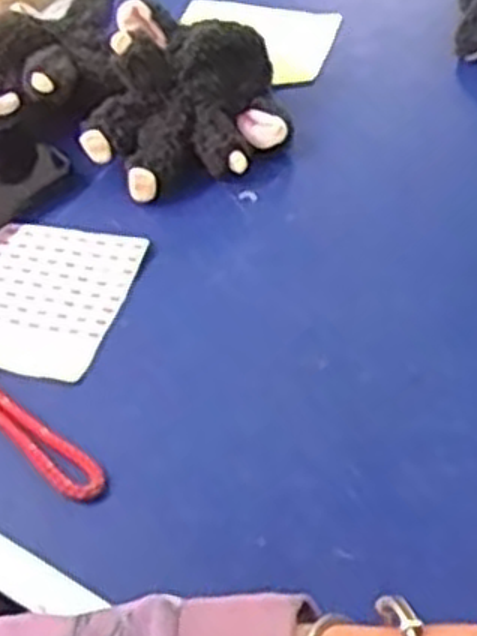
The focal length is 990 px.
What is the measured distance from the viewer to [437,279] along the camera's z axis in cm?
54.7

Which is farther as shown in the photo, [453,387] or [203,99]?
[203,99]

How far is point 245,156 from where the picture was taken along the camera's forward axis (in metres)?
0.611

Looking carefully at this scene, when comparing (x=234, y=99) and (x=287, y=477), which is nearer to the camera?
(x=287, y=477)

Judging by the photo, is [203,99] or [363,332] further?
[203,99]

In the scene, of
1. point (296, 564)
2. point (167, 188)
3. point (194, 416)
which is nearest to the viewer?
point (296, 564)

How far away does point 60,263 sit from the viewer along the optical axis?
23.20 inches

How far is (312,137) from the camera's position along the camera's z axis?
63.3 centimetres

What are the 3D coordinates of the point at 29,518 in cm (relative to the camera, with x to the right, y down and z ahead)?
(-9.7, 9.2, 49.3)

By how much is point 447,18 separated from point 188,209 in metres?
0.257

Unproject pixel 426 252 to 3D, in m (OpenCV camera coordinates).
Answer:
(0.107, -0.037, 0.560)

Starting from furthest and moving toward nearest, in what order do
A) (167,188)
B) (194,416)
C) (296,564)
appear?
(167,188) > (194,416) > (296,564)

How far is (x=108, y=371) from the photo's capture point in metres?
0.535

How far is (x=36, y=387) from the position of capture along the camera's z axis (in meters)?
0.533

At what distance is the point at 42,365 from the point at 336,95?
27.3 cm

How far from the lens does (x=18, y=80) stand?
0.635m

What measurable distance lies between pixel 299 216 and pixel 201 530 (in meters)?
0.200

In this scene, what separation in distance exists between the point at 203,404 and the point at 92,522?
7.6cm

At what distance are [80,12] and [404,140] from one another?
0.794 feet

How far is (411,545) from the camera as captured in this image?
45.7 centimetres

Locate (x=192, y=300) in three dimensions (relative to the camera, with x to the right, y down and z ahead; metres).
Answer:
(-0.025, -0.010, 0.558)

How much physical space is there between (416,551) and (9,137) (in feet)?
1.233

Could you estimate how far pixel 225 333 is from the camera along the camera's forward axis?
538 mm
